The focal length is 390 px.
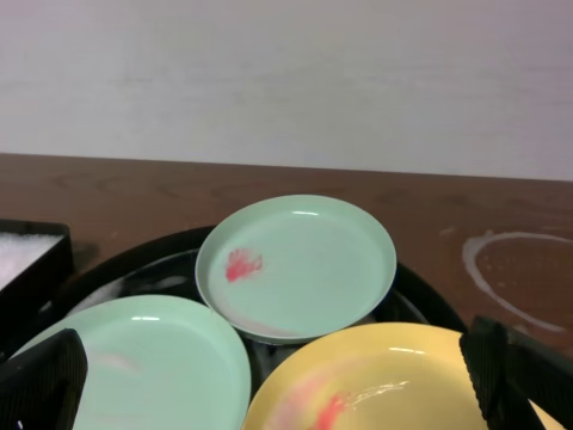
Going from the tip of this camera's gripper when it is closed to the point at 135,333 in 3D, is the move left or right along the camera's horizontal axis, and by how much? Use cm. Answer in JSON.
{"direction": "left", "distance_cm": 12.0}

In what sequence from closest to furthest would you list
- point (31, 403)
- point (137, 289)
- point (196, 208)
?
point (31, 403), point (137, 289), point (196, 208)

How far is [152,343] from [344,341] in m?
0.152

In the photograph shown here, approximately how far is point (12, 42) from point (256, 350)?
0.674 meters

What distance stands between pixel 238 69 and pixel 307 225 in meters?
0.296

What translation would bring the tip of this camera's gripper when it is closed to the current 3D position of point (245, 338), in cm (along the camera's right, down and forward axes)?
(-2.8, 6.6, 21.9)

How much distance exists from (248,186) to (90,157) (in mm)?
346

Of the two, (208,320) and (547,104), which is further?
(547,104)

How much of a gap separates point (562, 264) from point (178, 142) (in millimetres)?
556

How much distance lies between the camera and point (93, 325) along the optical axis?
0.313 meters

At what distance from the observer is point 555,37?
48.8cm

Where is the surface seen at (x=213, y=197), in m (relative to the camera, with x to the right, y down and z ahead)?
(-0.105, -0.025, 0.546)

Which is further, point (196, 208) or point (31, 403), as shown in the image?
point (196, 208)

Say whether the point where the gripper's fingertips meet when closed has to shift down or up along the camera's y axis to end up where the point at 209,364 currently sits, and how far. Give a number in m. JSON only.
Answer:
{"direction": "down", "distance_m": 0.078}

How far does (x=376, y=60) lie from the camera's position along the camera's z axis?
53.7 cm

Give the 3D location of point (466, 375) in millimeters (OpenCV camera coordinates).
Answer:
(118, 106, 262)

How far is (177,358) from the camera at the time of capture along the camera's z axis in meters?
0.294

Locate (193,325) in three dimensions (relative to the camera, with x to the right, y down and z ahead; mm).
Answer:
(-76, 91, 315)

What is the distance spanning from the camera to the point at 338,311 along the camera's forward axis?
33.1 centimetres

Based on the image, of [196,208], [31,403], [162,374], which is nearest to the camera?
[31,403]

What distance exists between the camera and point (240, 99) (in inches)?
23.58

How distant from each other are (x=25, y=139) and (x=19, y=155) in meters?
0.035

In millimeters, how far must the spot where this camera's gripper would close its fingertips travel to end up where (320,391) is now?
192

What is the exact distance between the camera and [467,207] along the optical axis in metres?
0.506

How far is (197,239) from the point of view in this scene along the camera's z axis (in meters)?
0.421

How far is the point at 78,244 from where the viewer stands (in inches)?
17.59

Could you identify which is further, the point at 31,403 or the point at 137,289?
the point at 137,289
